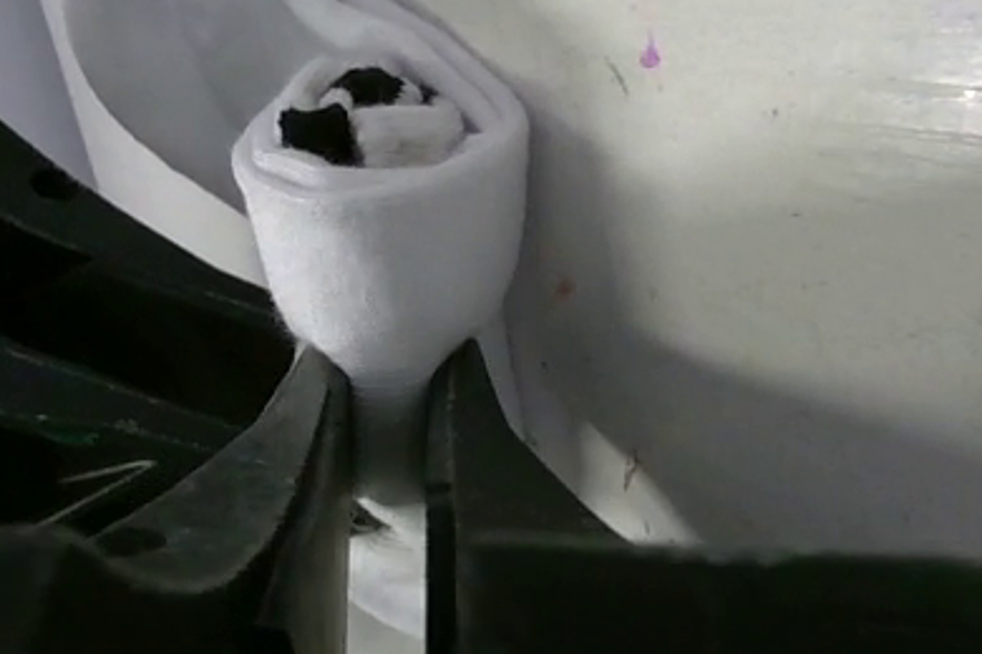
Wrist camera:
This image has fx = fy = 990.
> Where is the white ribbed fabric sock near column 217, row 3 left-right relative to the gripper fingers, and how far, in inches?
I'd say 1.3 inches to the left.
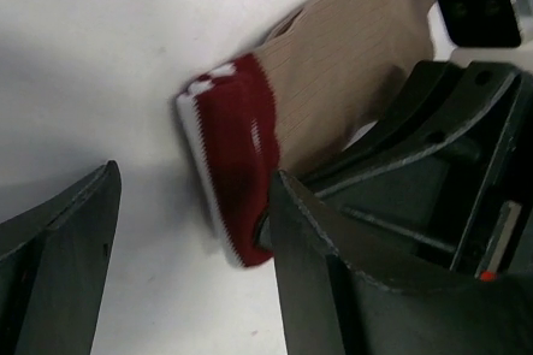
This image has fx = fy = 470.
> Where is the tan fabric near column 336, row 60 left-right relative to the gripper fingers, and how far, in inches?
I'd say 2.5 inches to the right.
